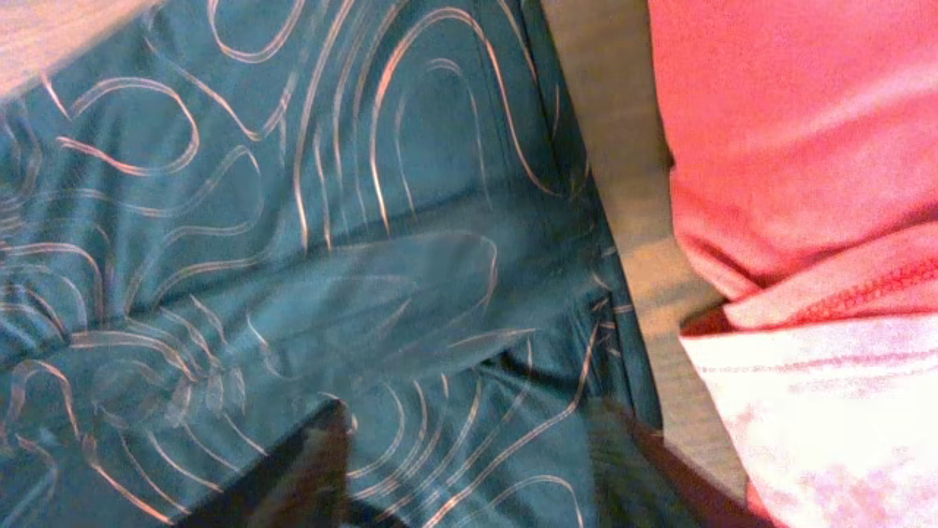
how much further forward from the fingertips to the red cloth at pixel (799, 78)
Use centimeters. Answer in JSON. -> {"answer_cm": 9.1}
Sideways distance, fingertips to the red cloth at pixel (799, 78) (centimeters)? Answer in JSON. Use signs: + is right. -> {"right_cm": 10.7}
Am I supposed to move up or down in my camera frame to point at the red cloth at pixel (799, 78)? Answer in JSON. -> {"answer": "up"}
